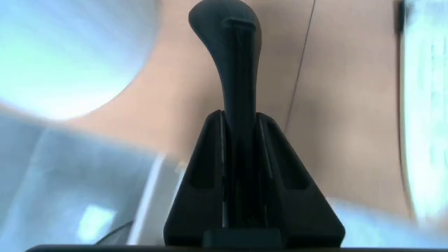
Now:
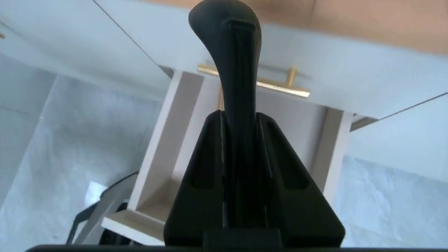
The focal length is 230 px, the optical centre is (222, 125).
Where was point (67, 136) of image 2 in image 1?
[59, 180]
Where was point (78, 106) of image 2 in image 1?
[70, 148]
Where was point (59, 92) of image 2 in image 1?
[52, 135]
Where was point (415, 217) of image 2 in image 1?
out of view
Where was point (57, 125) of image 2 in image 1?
[48, 168]
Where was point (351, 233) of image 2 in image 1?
out of view
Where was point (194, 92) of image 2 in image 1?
hidden
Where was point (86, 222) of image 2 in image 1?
out of view
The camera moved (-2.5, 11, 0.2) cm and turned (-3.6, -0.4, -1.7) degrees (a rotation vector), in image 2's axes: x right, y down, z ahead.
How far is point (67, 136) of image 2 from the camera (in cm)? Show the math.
Same point in image 1: (59, 180)
Lens distortion: small
With the camera's turn undone = (59, 180) rotated by (3.6, 0.4, 1.7) degrees = (62, 160)
Disparity in y = 160 - 136 = 24 px
Pixels from centre = 160 - 125 = 35 px
Depth = (focal length * move down - pixels from centre * move ahead) / disparity = (230 * 11 - 35 * 0.2) / 24 = (2530 - 7) / 24 = 2523 / 24 = 105.1 cm
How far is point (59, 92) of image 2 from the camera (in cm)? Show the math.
Same point in image 1: (52, 135)
Lens distortion: small
With the camera's turn undone = (52, 135) rotated by (3.6, 0.4, 1.7) degrees = (54, 116)
Disparity in y = 116 - 92 = 24 px
Pixels from centre = 116 - 125 = -9 px
Depth = (focal length * move down - pixels from centre * move ahead) / disparity = (230 * 11 - (-9) * 0.2) / 24 = (2530 - (-1.8)) / 24 = 2531.8 / 24 = 105.5 cm
